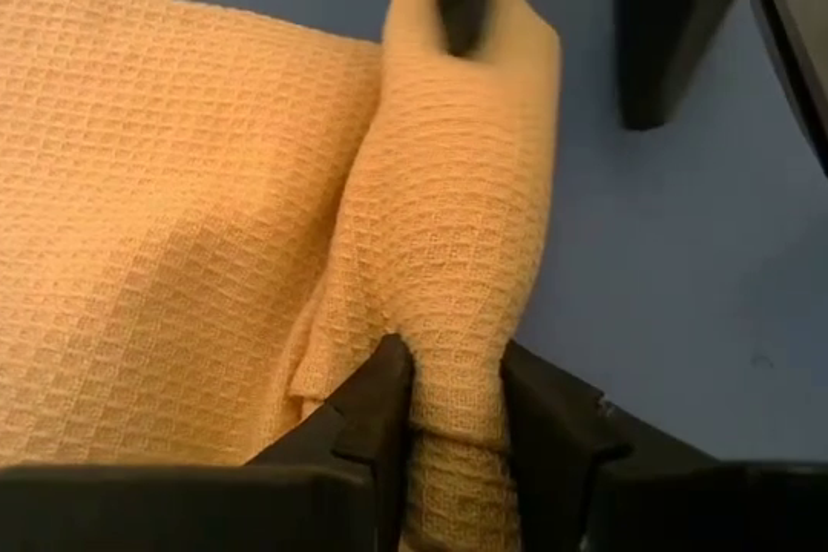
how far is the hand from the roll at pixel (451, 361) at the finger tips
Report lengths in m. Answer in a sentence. The gap between the jaw tips and the roll at pixel (451, 361) is about 0.017 meters.
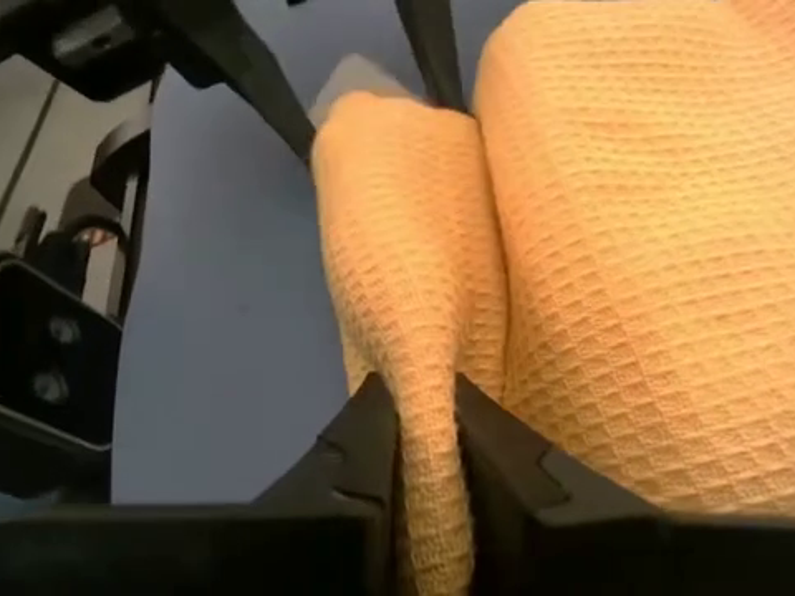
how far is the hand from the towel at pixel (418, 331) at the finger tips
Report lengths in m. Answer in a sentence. The gap between the jaw tips and the towel at pixel (418, 331) is about 0.021 meters.
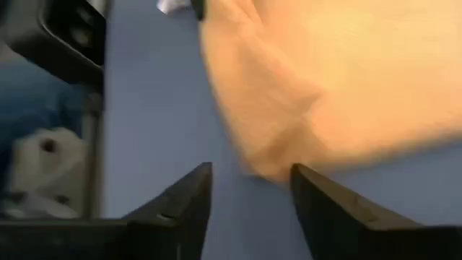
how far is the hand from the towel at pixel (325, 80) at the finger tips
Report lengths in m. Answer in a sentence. The gap between the jaw tips and the towel at pixel (325, 80) is about 0.065 meters.
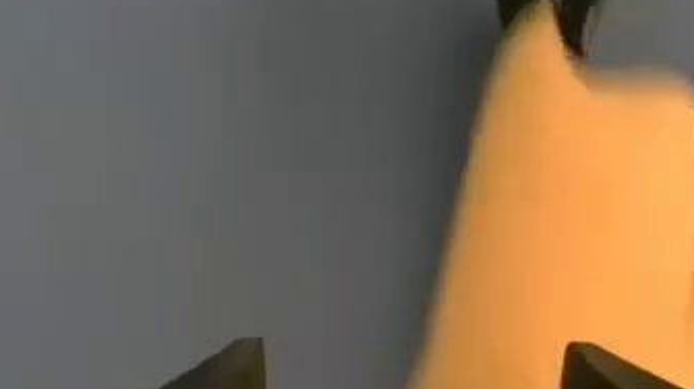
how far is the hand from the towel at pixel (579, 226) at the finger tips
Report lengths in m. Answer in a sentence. The gap between the jaw tips and the towel at pixel (579, 226) is about 0.087 meters.
